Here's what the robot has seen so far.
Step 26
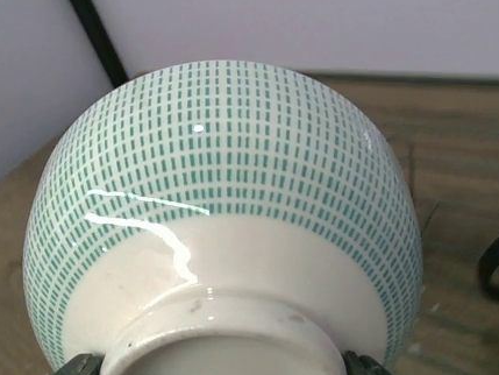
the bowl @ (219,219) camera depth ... 3.3 in
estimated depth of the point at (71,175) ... 3.7 in
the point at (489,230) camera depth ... 14.1 in
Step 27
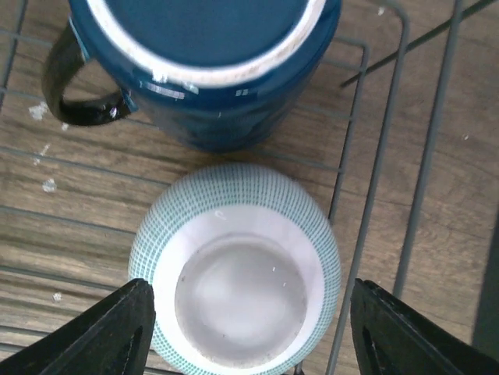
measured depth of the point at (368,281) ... 3.4 in
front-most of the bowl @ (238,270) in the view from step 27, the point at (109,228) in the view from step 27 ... The bowl @ (238,270) in the view from step 27
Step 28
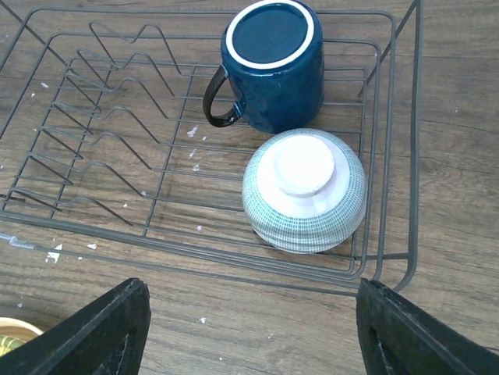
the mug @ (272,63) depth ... 9.0 in
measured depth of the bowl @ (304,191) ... 8.6 in
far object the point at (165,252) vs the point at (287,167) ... The point at (165,252)
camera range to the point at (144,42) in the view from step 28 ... 16.0 in
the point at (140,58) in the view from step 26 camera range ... 32.3 in
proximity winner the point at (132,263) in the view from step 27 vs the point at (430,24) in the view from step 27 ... The point at (132,263) in the view from step 27
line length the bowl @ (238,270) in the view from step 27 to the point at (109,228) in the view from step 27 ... 4.3 in
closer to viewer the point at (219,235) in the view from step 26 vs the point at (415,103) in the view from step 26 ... The point at (219,235) in the view from step 26
